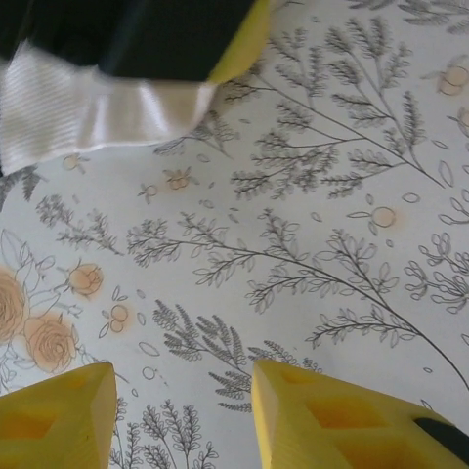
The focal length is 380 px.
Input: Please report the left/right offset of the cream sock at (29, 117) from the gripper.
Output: left by 0.087 metres
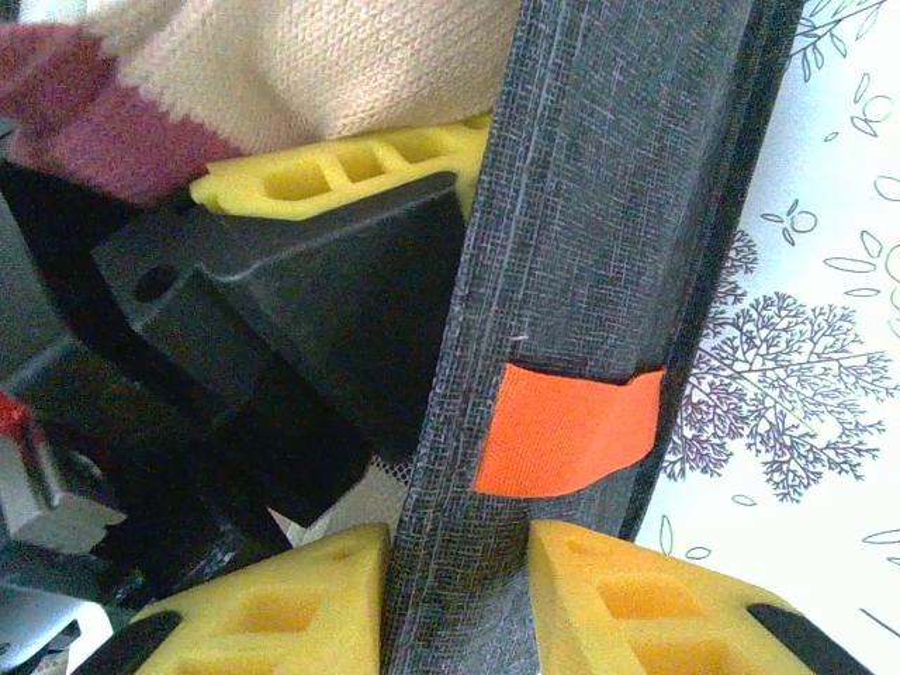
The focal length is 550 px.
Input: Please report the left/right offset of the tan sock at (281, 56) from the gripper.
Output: left by 0.025 metres
